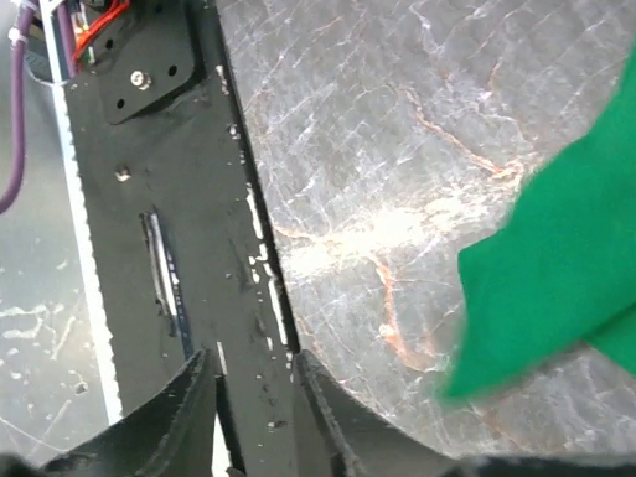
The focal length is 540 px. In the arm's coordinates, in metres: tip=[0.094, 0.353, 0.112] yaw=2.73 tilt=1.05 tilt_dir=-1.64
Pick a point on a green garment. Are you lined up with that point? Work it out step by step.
Green garment: pixel (631, 263)
Going straight down, the gripper lands at: (372, 350)
Gap right in the image ≈ 0.097 m
Gap up in the image ≈ 0.031 m
Image right, in the arm's axes = (cos(yaw), sin(yaw)) = (cos(2.73), sin(2.73)) = (-0.916, 0.400)
Image up, in the arm's axes = (-sin(yaw), cos(yaw)) = (-0.400, -0.916)
Move = gap right · image right + gap up · image up = 0.097 · (-0.916, 0.400) + 0.031 · (-0.400, -0.916) = (-0.101, 0.010) m
Goal = tip + move = (0.094, 0.353) + (-0.101, 0.010) = (-0.007, 0.363) m
Distance to move = √((-0.101)² + 0.010²) = 0.101 m
Lined up (within 0.02 m)? 0.101 ≥ 0.02, so no
